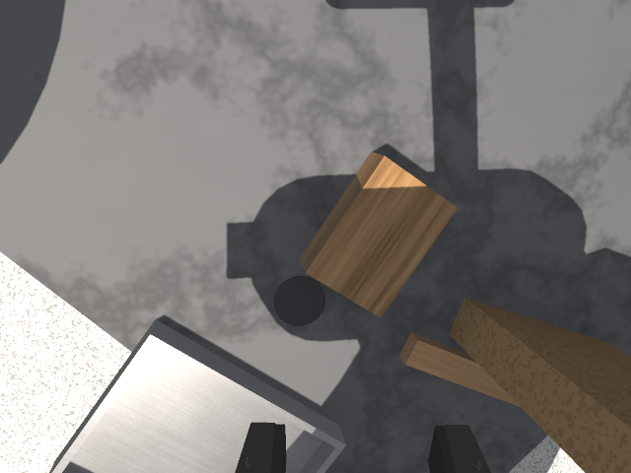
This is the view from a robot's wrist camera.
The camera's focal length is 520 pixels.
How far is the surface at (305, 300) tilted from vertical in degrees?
About 90 deg
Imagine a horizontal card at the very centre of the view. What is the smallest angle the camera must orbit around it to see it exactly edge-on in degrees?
About 73 deg
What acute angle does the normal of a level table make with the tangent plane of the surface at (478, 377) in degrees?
About 90 deg
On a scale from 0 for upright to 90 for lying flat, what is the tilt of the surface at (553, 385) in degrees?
About 0 deg
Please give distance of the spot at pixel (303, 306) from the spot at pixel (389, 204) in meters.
About 0.06 m
